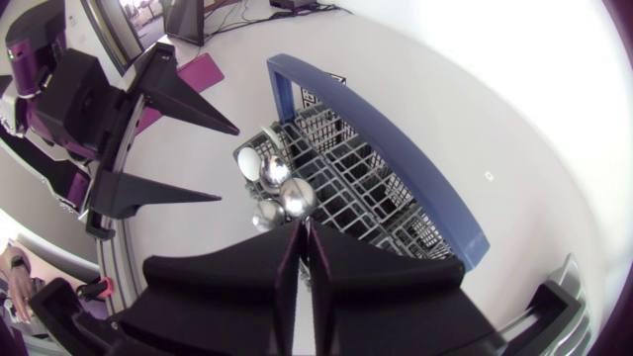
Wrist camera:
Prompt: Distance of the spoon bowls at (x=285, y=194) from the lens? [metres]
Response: 0.176m

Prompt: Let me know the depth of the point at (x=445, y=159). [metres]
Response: 0.336m

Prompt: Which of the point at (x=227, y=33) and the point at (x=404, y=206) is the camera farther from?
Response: the point at (x=227, y=33)

